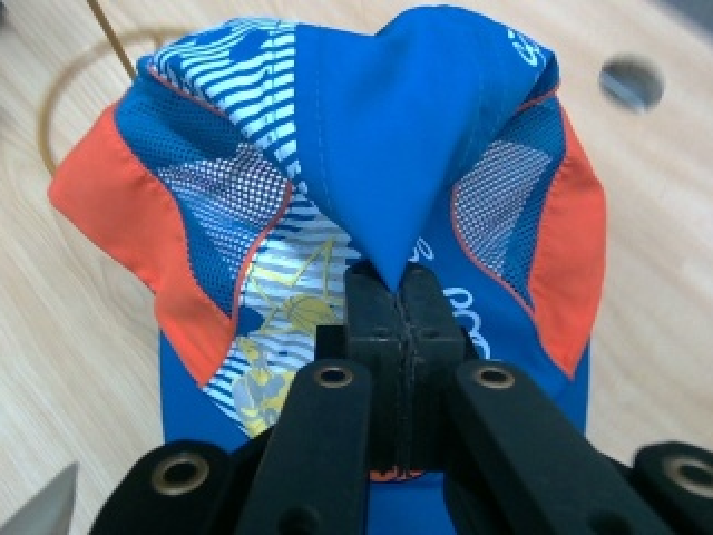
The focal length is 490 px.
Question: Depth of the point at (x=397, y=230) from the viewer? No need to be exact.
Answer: Seen from the camera, the point at (x=397, y=230) lies at a depth of 11 cm.

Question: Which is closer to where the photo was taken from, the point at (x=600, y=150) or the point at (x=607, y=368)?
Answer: For the point at (x=600, y=150) versus the point at (x=607, y=368), closer to the camera is the point at (x=607, y=368).

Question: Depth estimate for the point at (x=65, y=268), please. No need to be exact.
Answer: The point at (x=65, y=268) appears at a camera distance of 31 cm.

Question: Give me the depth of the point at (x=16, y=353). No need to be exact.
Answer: As far as I can tell, the point at (x=16, y=353) is 29 cm from the camera.

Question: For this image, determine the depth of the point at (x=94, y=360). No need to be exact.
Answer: Looking through the camera, the point at (x=94, y=360) is about 29 cm away.

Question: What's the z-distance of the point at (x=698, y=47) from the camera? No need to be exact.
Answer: Along the camera's viewing axis, the point at (x=698, y=47) is 40 cm out.

